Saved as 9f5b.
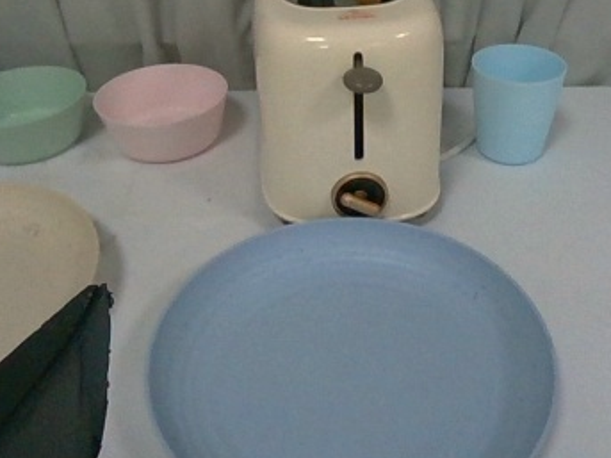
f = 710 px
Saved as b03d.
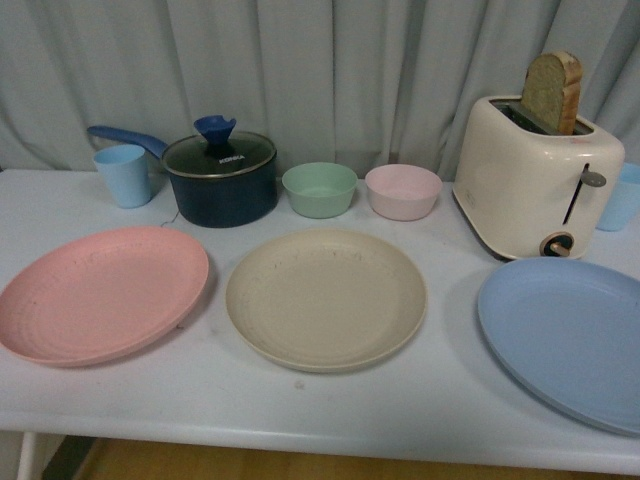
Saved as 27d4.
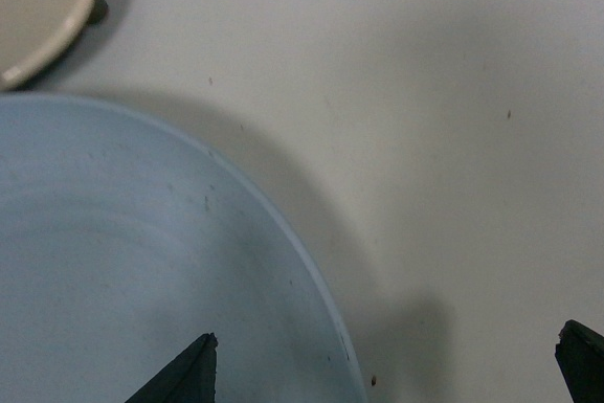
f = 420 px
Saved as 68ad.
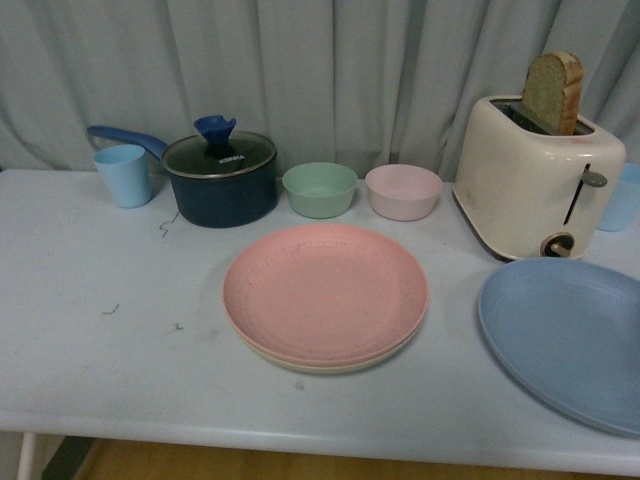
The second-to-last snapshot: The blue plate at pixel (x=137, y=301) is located 9 centimeters from the end effector's fingertips.
